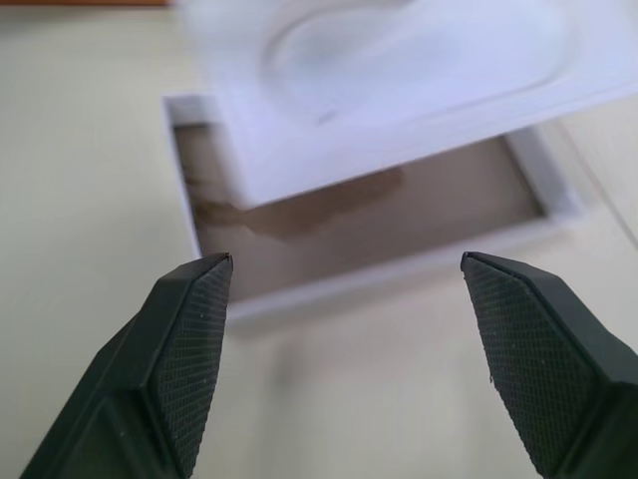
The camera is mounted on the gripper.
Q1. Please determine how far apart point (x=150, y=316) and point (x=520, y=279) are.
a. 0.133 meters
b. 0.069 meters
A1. b

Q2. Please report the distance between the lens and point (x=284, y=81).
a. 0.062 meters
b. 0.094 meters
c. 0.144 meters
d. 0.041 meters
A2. c

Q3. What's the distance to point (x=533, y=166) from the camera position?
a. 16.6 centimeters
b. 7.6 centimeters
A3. a

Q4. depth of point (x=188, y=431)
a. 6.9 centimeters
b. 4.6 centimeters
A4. a

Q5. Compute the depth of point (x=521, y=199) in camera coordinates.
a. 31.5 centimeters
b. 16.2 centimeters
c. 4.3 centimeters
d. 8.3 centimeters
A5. b

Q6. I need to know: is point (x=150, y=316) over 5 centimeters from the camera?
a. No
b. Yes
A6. b

